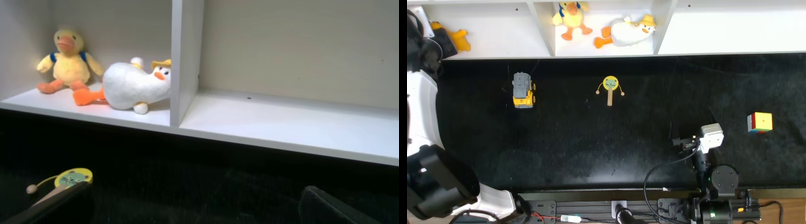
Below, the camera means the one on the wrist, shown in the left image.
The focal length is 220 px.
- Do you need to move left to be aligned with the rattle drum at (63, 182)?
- Yes
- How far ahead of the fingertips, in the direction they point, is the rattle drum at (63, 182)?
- 6.4 in
